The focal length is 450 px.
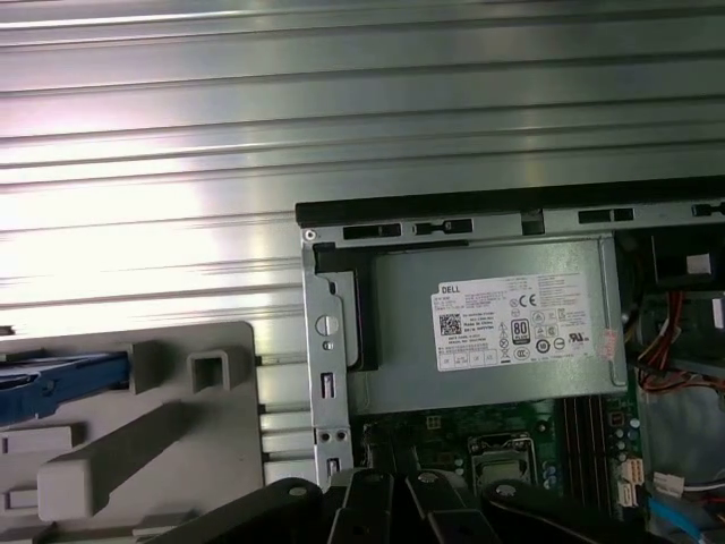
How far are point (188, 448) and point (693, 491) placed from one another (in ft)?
1.351

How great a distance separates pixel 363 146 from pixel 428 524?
33.1 centimetres

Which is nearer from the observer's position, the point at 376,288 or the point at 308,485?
the point at 308,485

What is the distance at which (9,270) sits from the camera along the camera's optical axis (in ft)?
1.216

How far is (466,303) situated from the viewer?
217mm

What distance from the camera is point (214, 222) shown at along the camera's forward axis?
0.375 m

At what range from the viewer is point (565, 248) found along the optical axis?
0.219m

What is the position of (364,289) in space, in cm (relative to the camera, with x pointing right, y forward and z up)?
(0.1, 20.6, -0.6)

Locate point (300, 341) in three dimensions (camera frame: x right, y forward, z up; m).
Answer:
(-0.051, 0.372, -0.053)

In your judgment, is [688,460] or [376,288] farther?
[688,460]

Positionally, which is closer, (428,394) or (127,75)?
(428,394)

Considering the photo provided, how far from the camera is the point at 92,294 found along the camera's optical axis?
0.371 metres

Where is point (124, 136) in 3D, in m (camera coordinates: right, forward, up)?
(-0.203, 0.378, 0.120)

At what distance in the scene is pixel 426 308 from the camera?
0.217m

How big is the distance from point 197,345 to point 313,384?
200mm

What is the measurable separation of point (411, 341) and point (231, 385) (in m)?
0.174

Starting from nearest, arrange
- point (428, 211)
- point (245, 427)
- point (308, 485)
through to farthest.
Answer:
point (308, 485) → point (428, 211) → point (245, 427)

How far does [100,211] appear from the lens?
0.374 m

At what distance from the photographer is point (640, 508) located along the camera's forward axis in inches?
13.69

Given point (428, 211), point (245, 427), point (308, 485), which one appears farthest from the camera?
point (245, 427)

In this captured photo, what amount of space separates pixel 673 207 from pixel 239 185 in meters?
0.305

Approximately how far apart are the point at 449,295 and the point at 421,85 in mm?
241

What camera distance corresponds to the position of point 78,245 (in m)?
0.373
